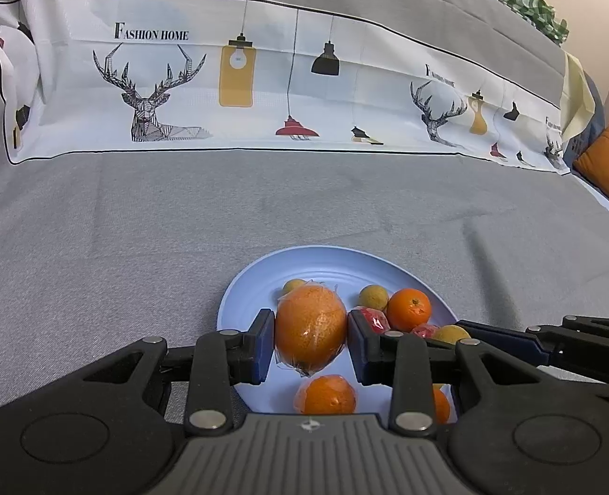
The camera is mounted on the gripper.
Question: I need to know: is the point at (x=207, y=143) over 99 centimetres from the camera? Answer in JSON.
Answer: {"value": false}

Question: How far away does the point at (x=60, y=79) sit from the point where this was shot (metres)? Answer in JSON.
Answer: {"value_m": 0.393}

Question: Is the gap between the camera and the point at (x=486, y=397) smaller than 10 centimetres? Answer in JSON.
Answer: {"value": true}

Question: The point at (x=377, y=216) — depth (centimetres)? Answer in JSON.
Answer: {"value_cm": 43.2}

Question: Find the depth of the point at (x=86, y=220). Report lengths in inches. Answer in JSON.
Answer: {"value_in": 11.8}

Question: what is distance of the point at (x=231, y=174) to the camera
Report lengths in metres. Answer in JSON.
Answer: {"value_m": 0.435}

